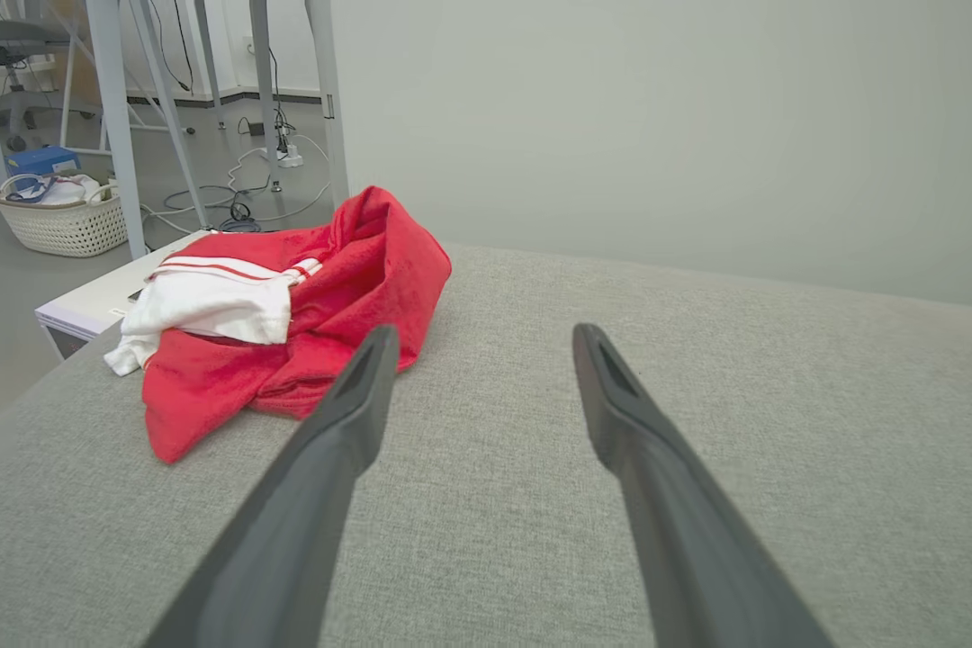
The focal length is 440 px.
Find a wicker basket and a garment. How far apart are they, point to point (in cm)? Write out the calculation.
Wicker basket: pixel (65, 220), depth ≈ 104.8 cm
Garment: pixel (294, 314), depth ≈ 26.4 cm
Gap across the image ≈ 91.5 cm
Depth gap = 104.8 − 26.4 = 78.4 cm
Straight-line distance = √(gap across the image² + depth gap²) = √(91.5² + 78.4²) = 120.5 cm
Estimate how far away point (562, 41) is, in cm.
54.0
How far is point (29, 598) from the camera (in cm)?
17.6
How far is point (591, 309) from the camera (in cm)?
35.7
